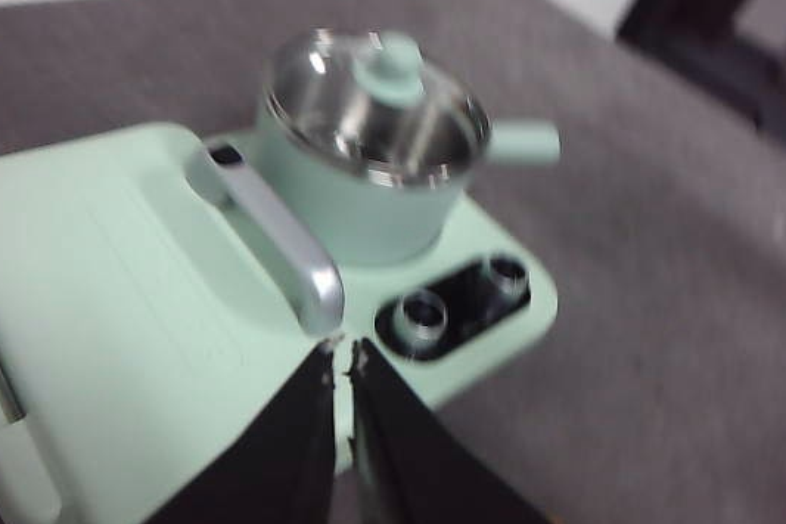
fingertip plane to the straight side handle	0.395 m
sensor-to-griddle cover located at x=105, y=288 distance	0.365 m
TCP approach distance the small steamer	0.273 m
